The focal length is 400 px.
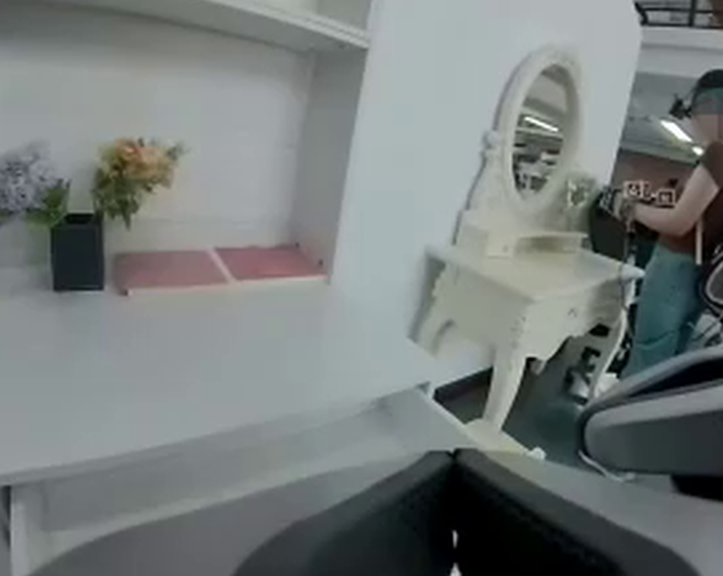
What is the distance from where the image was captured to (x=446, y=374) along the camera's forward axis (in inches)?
64.49

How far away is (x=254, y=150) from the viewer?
94.6cm

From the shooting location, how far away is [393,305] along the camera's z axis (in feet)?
4.58

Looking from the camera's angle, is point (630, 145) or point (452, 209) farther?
point (630, 145)

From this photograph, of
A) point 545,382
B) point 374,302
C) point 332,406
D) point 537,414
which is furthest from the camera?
point 545,382

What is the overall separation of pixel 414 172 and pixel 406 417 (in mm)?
823

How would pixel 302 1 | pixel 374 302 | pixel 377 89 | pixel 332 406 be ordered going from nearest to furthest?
1. pixel 332 406
2. pixel 302 1
3. pixel 377 89
4. pixel 374 302

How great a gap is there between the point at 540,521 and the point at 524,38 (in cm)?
166.7

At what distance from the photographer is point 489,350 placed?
1.90 metres

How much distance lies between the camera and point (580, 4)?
136.9 centimetres

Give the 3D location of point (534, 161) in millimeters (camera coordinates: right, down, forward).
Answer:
(735, -554, 1570)

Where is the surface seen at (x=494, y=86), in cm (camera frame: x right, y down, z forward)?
(45.8, -73.1, 128.7)

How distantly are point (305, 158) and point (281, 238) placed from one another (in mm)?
221

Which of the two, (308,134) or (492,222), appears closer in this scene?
(308,134)

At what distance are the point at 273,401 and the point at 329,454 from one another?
0.16 m

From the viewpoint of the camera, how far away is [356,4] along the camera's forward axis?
0.74 m

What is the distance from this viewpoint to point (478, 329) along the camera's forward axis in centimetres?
125.1

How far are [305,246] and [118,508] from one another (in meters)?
0.68

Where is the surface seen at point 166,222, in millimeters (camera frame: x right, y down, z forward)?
(-444, -143, 897)

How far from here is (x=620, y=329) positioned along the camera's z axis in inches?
65.08

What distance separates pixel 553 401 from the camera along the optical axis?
1908mm

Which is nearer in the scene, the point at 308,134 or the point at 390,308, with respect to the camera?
the point at 308,134

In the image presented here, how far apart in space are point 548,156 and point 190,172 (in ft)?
4.79
